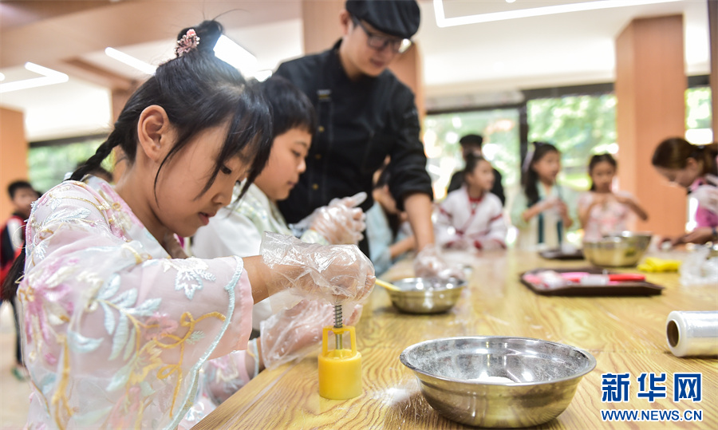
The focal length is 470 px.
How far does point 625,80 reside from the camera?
19.2 feet

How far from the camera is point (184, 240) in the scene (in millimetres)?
1278

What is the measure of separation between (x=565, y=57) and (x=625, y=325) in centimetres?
649

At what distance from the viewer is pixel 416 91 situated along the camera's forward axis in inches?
242

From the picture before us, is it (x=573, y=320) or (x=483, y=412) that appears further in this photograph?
(x=573, y=320)

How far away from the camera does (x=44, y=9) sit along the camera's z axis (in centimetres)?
456

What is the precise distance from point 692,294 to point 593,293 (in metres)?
0.29

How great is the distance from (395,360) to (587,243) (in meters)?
1.47

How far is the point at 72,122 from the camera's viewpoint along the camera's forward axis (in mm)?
9414

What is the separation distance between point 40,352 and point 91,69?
7.13m

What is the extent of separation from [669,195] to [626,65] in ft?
5.41

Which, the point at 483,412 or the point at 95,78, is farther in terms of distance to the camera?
the point at 95,78

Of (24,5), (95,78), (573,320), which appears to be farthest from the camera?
(95,78)

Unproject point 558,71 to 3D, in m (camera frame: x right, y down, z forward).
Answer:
(3.06, -2.21, 7.26)

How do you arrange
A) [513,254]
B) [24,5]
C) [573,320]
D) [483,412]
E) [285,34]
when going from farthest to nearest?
[285,34], [24,5], [513,254], [573,320], [483,412]

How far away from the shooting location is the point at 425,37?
230 inches

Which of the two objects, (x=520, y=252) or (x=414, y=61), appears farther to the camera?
(x=414, y=61)

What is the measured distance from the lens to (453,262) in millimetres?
2385

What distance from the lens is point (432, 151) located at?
26.1 feet

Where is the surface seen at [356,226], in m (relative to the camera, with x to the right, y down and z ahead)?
(-0.01, 0.03, 1.34)

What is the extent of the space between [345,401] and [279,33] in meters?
5.44

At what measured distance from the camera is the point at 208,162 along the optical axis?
82 centimetres

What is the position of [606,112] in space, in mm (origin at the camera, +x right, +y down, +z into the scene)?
(3847, -1586, 7340)
